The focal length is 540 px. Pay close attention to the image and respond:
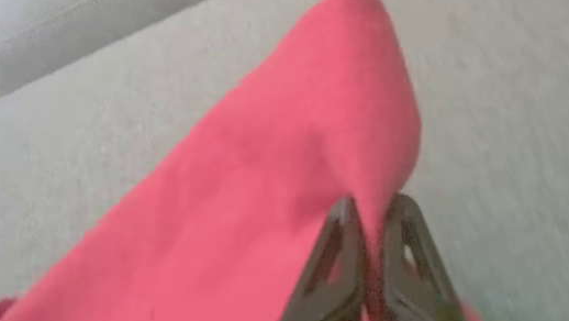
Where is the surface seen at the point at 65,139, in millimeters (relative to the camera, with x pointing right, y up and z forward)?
(-133, 13, 356)

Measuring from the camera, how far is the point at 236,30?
1.170ft

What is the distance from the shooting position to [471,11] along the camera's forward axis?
27.3cm

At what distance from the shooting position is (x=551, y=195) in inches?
7.70

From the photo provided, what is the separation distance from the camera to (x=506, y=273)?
0.612 ft

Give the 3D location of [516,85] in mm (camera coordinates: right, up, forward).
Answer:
(104, 34, 232)

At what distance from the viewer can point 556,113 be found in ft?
0.708

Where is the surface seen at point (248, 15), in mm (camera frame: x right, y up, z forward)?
(-22, 95, 363)

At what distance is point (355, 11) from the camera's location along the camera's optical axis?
110 mm

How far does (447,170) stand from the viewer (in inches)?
8.69

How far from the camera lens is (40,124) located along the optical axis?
38.3 cm

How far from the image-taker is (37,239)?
302 mm
